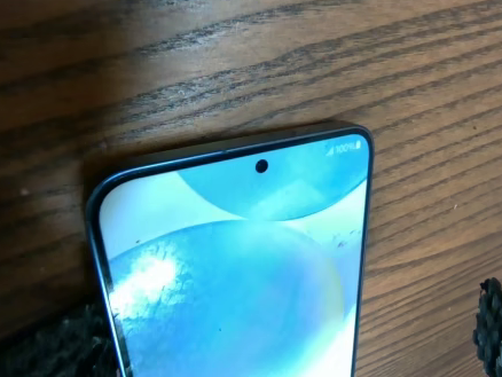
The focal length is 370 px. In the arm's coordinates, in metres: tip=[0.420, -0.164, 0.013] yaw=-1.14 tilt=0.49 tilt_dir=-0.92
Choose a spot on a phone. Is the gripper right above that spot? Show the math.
Phone: at (228, 218)
Where the gripper would land: (278, 272)
Gap right in the image ≈ -0.014 m
Gap up in the image ≈ 0.021 m
Image right, in the arm's axes = (cos(yaw), sin(yaw)) = (cos(-1.14), sin(-1.14)) = (0.418, -0.909)
Image up, in the arm's axes = (-sin(yaw), cos(yaw)) = (0.909, 0.418)
Move = gap right * image right + gap up * image up = -0.014 * (0.418, -0.909) + 0.021 * (0.909, 0.418) = (0.013, 0.022) m
Goal = tip + move = (0.420, -0.164) + (0.013, 0.022) = (0.433, -0.142) m
Distance to move = sqrt(0.013^2 + 0.022^2) = 0.026 m
Lined up (within 0.02 m)? 0.026 >= 0.02, so no
